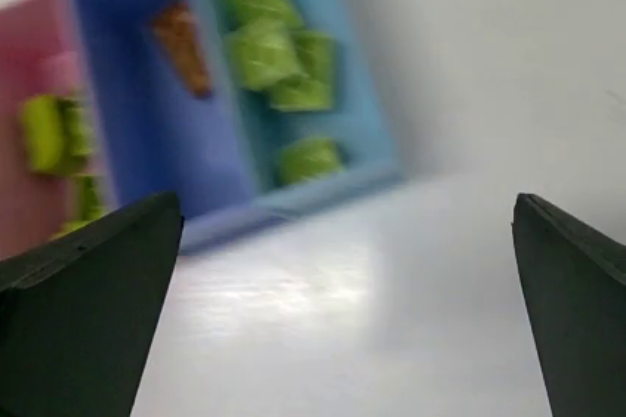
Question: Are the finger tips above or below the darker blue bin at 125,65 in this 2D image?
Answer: below

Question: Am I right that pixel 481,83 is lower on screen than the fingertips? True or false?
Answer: false

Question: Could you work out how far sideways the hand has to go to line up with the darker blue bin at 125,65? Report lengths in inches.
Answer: 5.6 in left

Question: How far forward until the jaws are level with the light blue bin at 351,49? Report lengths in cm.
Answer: 19.9 cm

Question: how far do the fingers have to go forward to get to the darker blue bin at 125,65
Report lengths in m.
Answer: 0.176 m

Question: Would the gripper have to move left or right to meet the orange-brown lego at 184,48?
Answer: left

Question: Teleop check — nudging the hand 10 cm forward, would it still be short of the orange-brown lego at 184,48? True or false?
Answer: true

